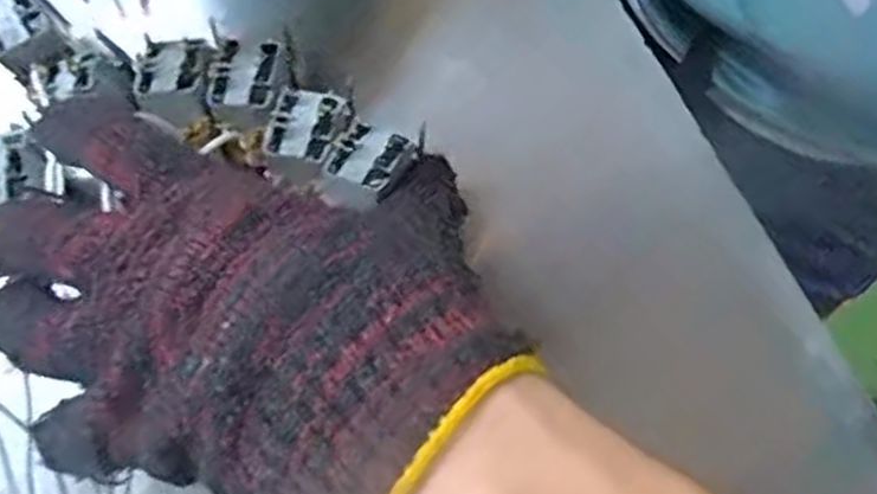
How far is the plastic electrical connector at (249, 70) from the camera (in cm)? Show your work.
Opposite edges: (208, 74), (283, 74)
Real size ≈ 2.7 cm
Size in the image = 283 − 208 = 75 px
Focal length ≈ 850 px
Distance from the camera = focal length × real size / size in the image = 850 × 2.7 / 75 = 30.6 cm
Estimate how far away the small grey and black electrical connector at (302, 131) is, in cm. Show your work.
Opposite edges: (272, 111), (349, 127)
Real size ≈ 2.8 cm
Size in the image = √((349 − 272)² + (127 − 111)²) = 79 px
Distance from the camera = focal length × real size / size in the image = 850 × 2.8 / 79 = 30.1 cm
